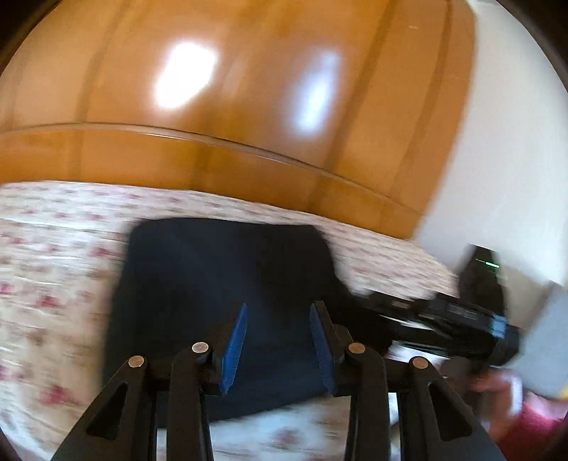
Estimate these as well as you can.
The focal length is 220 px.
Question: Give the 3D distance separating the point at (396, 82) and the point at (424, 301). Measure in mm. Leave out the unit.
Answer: 827

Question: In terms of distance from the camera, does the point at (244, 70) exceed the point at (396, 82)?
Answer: no

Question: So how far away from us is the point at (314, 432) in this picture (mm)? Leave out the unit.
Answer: 148

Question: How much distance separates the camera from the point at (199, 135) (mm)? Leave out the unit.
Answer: 486

